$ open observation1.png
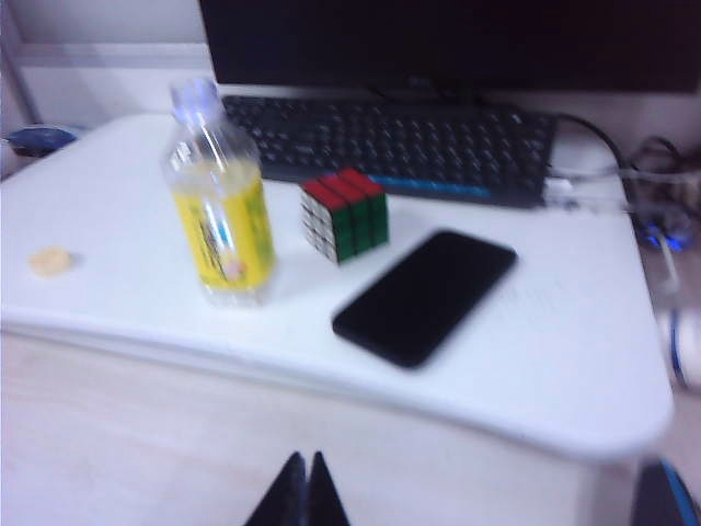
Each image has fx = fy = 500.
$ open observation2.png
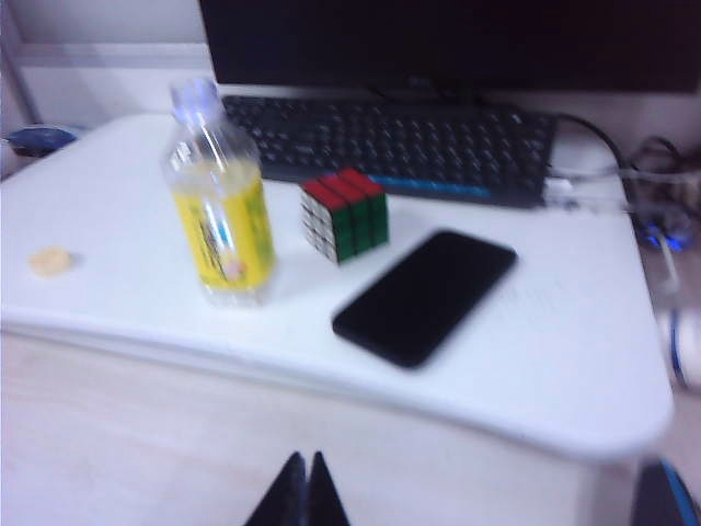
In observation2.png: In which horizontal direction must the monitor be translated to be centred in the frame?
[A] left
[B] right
[A] left

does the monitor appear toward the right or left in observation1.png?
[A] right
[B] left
[A] right

